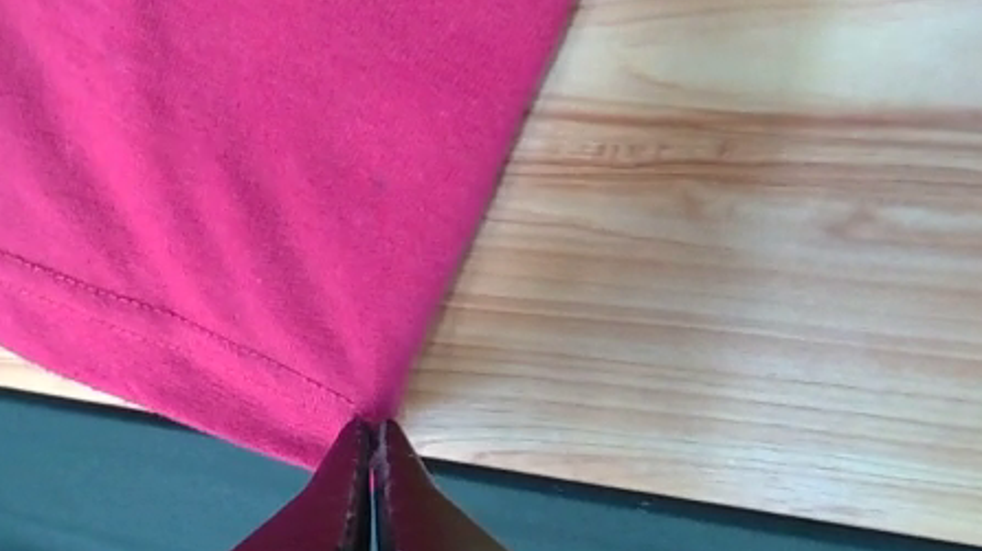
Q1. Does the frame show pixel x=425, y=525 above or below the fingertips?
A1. Pixel x=425, y=525 appears below the fingertips in the frame.

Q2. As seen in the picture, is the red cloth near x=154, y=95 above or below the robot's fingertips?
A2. The red cloth near x=154, y=95 appears above the robot's fingertips in the picture.

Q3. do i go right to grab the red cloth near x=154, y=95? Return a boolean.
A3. false

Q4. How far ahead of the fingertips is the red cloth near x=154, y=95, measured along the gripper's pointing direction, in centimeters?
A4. 3.0 cm from the fingertips.

